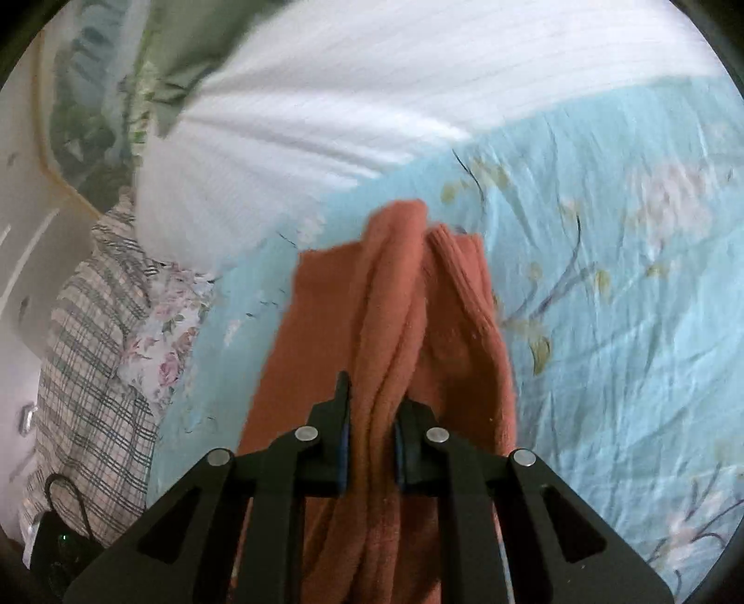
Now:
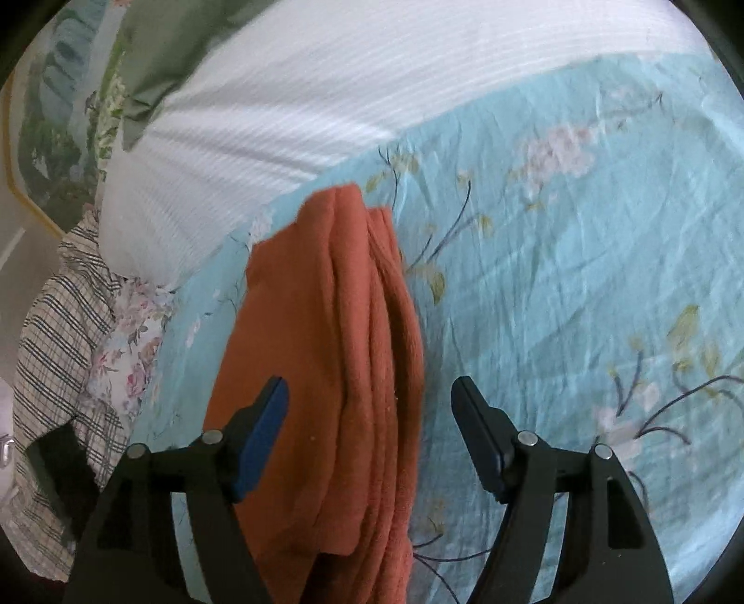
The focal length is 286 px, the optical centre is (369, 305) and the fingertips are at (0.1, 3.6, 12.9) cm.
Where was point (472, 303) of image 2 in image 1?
[579, 381]
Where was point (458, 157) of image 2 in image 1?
[558, 180]
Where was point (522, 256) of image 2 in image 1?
[640, 335]
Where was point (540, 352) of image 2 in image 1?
[638, 450]
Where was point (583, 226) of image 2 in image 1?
[702, 307]
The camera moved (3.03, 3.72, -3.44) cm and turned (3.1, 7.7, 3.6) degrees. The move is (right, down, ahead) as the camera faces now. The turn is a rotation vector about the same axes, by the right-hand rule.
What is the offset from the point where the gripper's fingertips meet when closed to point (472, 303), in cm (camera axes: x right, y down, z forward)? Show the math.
Match in image 1: (579, 381)
Lens distortion: too large to triangulate
Estimated depth ≈ 14.6 cm
Right of the camera ≈ 5.5 cm
Down from the camera ≈ -0.1 cm
Offset = (right, down, depth) - fingertips = (5.5, -0.1, 14.6) - (0.1, 3.6, 12.9) = (5.4, -3.7, 1.7) cm
Would the fingertips close on that exact spot? no
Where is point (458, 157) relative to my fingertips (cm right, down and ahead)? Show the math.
Match in image 1: (558, 180)
Lens distortion: too large to triangulate
Estimated depth ≈ 20.7 cm
Right of the camera ≈ 7.5 cm
Down from the camera ≈ -12.3 cm
Offset = (right, down, depth) - fingertips = (7.5, -12.3, 20.7) - (0.1, 3.6, 12.9) = (7.4, -15.9, 7.8) cm
Would the fingertips close on that exact spot? no
